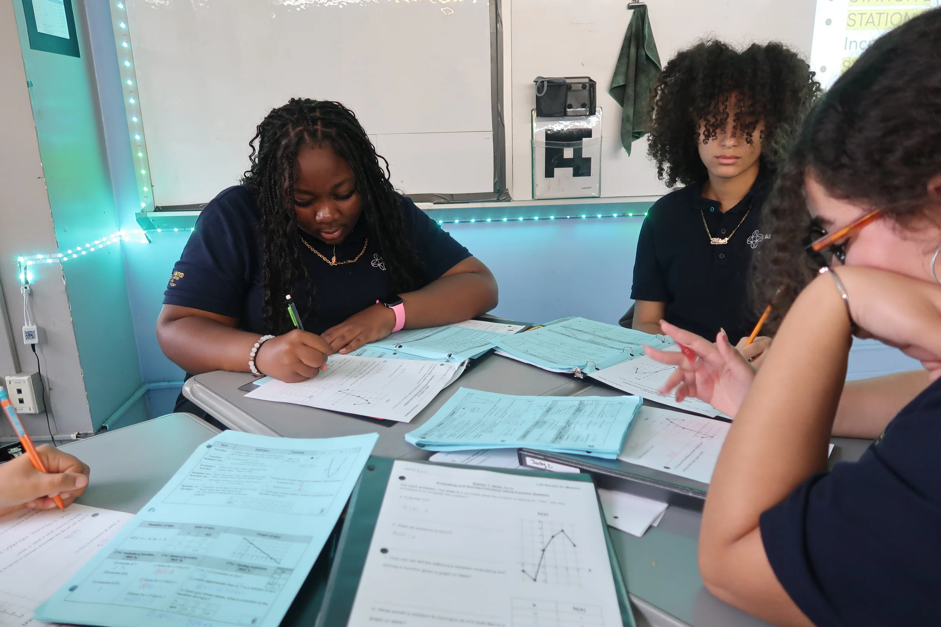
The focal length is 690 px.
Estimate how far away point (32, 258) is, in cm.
161.2
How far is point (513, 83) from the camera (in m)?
1.944
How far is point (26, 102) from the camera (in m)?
1.546
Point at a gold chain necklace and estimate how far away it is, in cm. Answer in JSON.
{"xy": [335, 254], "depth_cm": 126.6}
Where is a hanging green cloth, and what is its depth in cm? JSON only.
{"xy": [634, 75], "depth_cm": 193.7}
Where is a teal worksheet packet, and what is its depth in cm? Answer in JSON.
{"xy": [530, 423], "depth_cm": 78.6}
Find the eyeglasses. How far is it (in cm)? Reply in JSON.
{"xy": [834, 240], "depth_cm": 64.0}
